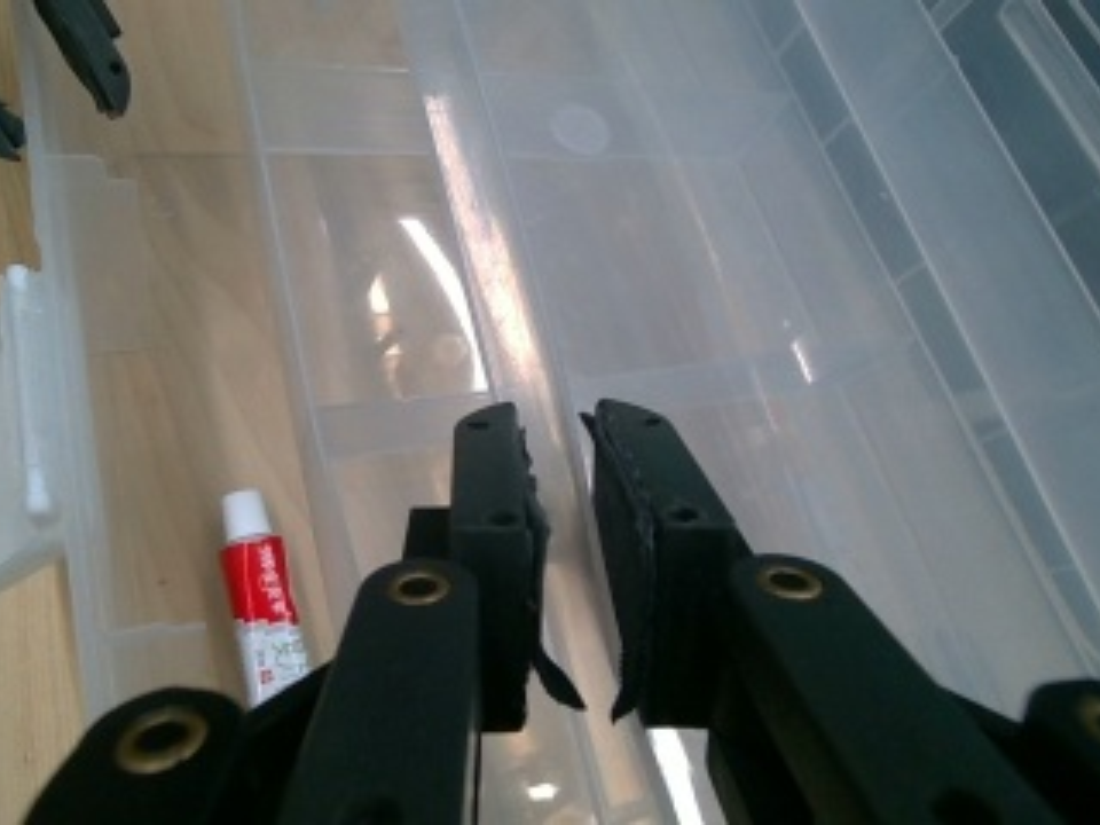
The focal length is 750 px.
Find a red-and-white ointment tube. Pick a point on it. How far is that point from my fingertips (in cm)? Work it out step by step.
Where the fingertips would meet: at (552, 470), depth ≈ 11.2 cm
Red-and-white ointment tube: at (256, 558), depth ≈ 23.6 cm
Ahead = object depth - fingertip depth = 23.6 - 11.2 = 12.4 cm
Right of the fingertips ≈ -8.4 cm
Down from the fingertips ≈ 3.7 cm
Distance = √(ahead² + right² + down²) = √(12.4² + (-8.4)² + 3.7²) = 15.4 cm
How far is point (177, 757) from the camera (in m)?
0.055
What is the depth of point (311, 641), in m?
0.254
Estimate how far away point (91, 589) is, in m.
0.152
